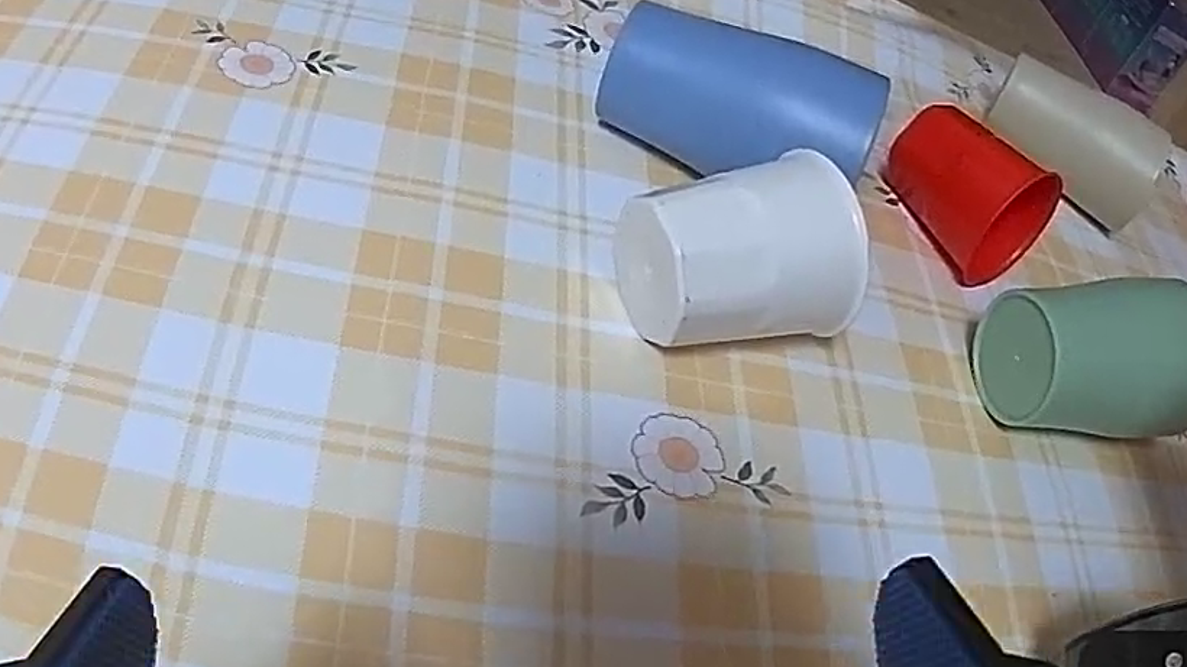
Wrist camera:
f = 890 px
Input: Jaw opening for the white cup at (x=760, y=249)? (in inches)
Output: About 2.2 inches across.
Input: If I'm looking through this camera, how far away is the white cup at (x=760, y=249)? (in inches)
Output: 10.6 inches, roughly.
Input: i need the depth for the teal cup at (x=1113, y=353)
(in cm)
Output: 28.9 centimeters or so.
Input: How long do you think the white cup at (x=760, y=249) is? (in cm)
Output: About 8.5 centimeters, I think.
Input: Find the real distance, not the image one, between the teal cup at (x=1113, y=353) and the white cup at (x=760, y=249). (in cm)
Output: Looks like 16.1 centimeters.
